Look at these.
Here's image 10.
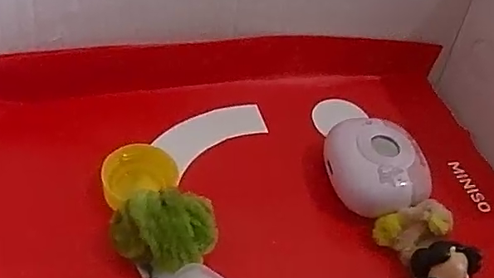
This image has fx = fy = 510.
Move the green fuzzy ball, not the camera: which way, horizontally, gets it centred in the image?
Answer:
right
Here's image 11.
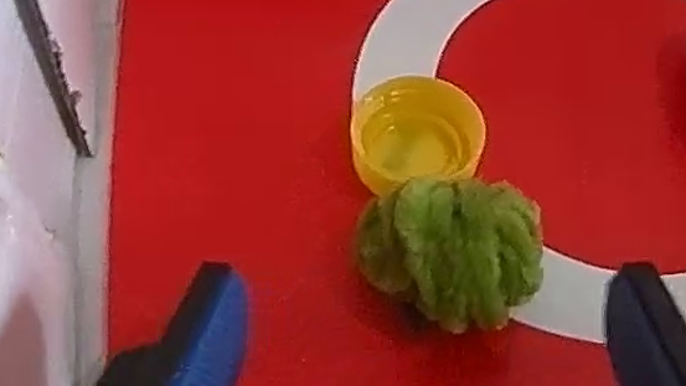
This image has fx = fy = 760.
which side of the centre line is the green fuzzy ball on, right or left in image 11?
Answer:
right
